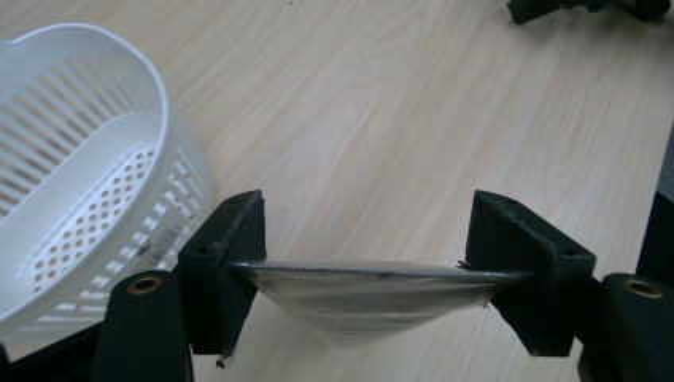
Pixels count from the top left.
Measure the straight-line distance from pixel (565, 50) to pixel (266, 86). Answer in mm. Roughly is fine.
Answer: 280 mm
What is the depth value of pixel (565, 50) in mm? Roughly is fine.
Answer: 322 mm
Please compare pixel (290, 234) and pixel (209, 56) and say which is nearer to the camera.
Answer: Pixel (290, 234)
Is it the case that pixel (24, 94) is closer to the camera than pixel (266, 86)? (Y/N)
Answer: Y
